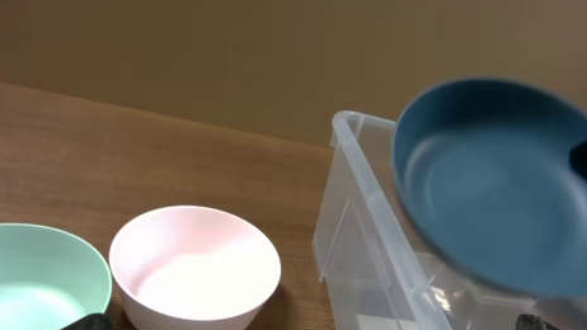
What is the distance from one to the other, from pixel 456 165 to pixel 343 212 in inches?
3.78

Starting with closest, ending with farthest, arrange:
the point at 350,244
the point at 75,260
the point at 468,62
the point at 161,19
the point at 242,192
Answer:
the point at 75,260
the point at 350,244
the point at 242,192
the point at 161,19
the point at 468,62

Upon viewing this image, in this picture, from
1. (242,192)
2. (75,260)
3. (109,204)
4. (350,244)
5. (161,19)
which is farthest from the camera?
(161,19)

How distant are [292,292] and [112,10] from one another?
41.4 cm

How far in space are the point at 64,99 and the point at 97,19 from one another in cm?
11.5

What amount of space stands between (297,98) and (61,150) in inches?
12.16

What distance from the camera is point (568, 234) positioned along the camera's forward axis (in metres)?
0.28

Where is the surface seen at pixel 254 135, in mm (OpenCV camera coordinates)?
(-57, -44, 620)

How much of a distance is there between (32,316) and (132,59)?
1.235 feet

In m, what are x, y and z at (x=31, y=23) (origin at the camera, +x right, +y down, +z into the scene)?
(-0.321, -0.173, 0.530)

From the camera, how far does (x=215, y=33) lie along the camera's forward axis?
55.6 centimetres

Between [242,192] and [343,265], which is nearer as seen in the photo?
[343,265]

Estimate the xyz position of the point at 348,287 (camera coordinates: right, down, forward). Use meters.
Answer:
(0.043, 0.096, 0.316)

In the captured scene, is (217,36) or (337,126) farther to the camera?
(217,36)

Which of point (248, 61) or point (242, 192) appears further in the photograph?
point (248, 61)

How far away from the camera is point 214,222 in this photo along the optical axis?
344 mm

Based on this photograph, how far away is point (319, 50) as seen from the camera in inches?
22.74

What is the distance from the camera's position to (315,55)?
581mm

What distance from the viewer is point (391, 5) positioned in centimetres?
55.7

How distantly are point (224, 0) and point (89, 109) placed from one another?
0.23m

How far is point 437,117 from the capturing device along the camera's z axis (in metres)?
0.32

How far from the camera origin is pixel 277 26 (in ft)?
1.83

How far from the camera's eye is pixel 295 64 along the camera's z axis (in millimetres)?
584
